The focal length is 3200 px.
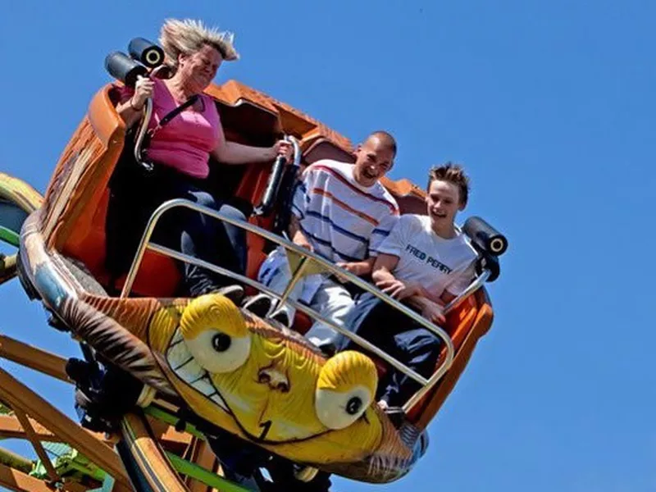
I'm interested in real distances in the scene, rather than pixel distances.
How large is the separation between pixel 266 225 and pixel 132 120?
1412 mm

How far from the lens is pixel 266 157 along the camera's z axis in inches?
590

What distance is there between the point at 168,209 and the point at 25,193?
3580 mm

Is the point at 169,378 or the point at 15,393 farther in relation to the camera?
the point at 15,393

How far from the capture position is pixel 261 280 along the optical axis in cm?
1396

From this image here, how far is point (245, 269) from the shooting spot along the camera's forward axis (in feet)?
45.2

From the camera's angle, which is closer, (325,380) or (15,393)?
(325,380)

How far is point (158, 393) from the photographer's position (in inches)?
518

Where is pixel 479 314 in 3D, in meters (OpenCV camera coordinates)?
(0.67, 0.30, 14.16)

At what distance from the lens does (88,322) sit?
42.1 feet

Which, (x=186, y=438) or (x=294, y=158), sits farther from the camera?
(x=186, y=438)

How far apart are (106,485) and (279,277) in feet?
11.4

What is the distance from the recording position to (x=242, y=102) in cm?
1524

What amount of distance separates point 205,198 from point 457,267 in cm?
131

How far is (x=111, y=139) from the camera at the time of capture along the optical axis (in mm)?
13228

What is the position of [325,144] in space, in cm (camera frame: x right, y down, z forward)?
(-1, -49, 1548)

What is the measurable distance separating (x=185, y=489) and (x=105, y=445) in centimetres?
307

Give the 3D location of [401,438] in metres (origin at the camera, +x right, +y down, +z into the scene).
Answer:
(0.31, 0.82, 13.63)

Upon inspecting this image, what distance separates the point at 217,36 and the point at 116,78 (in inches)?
27.5

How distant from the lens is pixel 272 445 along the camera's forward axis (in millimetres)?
12966

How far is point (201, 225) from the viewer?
13.5 metres
